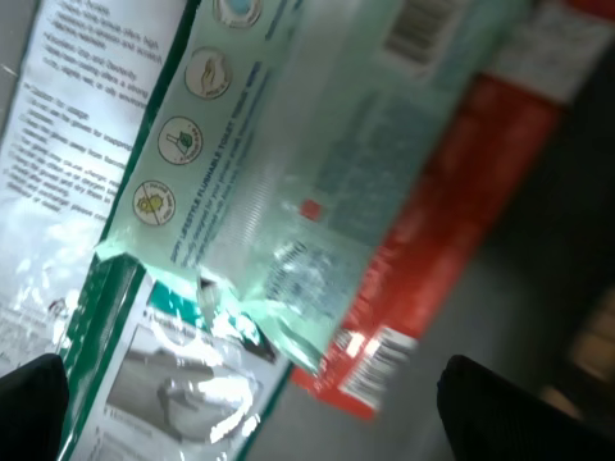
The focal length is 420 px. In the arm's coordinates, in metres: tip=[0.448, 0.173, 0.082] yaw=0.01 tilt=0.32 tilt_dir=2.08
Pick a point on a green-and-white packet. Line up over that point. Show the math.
Green-and-white packet: at (169, 372)
Spot straight below the gripper: (261, 325)
Gap right in the picture ≈ -0.036 m
Gap up in the picture ≈ -0.030 m
Picture right, in the arm's axes = (cos(yaw), sin(yaw)) = (cos(0.01), sin(0.01)) = (1.000, 0.010)
Picture up, in the arm's axes = (-sin(yaw), cos(yaw)) = (-0.010, 1.000)
Move = gap right * picture right + gap up * picture up = -0.036 * (1.000, 0.010) + (-0.030) * (-0.010, 1.000) = (-0.036, -0.030) m
Target = tip + move = (0.448, 0.173) + (-0.036, -0.030) = (0.412, 0.143) m
Distance to move = sqrt((-0.036)^2 + (-0.030)^2) = 0.047 m
Lined up already (within 0.02 m)? 0.047 >= 0.02, so no
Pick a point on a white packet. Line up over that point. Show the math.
White packet: at (54, 167)
Spot straight below the gripper: (261, 325)
Gap right in the picture ≈ -0.078 m
Gap up in the picture ≈ 0.046 m
Picture right, in the arm's axes = (cos(yaw), sin(yaw)) = (cos(0.01), sin(0.01)) = (1.000, 0.010)
Picture up, in the arm's axes = (-sin(yaw), cos(yaw)) = (-0.010, 1.000)
Move = gap right * picture right + gap up * picture up = -0.078 * (1.000, 0.010) + 0.046 * (-0.010, 1.000) = (-0.078, 0.045) m
Target = tip + move = (0.448, 0.173) + (-0.078, 0.045) = (0.370, 0.218) m
Distance to move = sqrt((-0.078)^2 + 0.045^2) = 0.090 m
Lined up already (within 0.02 m)? 0.090 >= 0.02, so no
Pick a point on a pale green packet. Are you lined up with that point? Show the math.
Pale green packet: at (349, 192)
Spot straight below the gripper: (261, 325)
Gap right in the picture ≈ 0.023 m
Gap up in the picture ≈ 0.041 m
Picture right, in the arm's axes = (cos(yaw), sin(yaw)) = (cos(0.01), sin(0.01)) = (1.000, 0.010)
Picture up, in the arm's axes = (-sin(yaw), cos(yaw)) = (-0.010, 1.000)
Move = gap right * picture right + gap up * picture up = 0.023 * (1.000, 0.010) + 0.041 * (-0.010, 1.000) = (0.023, 0.041) m
Target = tip + move = (0.448, 0.173) + (0.023, 0.041) = (0.471, 0.214) m
Distance to move = sqrt(0.023^2 + 0.041^2) = 0.047 m
Lined up (within 0.02 m)? 0.047 >= 0.02, so no
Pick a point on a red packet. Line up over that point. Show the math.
Red packet: at (440, 242)
Spot straight below the gripper: (261, 325)
Gap right in the picture ≈ 0.052 m
Gap up in the picture ≈ 0.025 m
Picture right, in the arm's axes = (cos(yaw), sin(yaw)) = (cos(0.01), sin(0.01)) = (1.000, 0.010)
Picture up, in the arm's axes = (-sin(yaw), cos(yaw)) = (-0.010, 1.000)
Move = gap right * picture right + gap up * picture up = 0.052 * (1.000, 0.010) + 0.025 * (-0.010, 1.000) = (0.052, 0.026) m
Target = tip + move = (0.448, 0.173) + (0.052, 0.026) = (0.500, 0.199) m
Distance to move = sqrt(0.052^2 + 0.026^2) = 0.058 m
Lined up already (within 0.02 m)? 0.058 >= 0.02, so no
